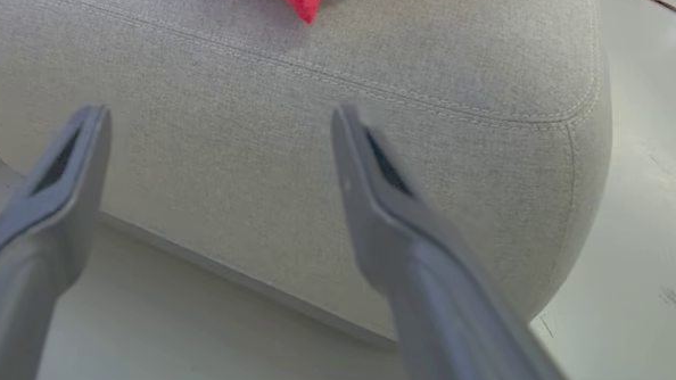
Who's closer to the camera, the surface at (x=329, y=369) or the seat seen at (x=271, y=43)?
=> seat seen at (x=271, y=43)
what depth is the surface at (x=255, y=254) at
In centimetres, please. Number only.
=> 46
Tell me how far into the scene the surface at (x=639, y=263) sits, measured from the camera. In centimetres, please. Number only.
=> 76
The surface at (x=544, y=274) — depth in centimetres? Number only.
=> 43
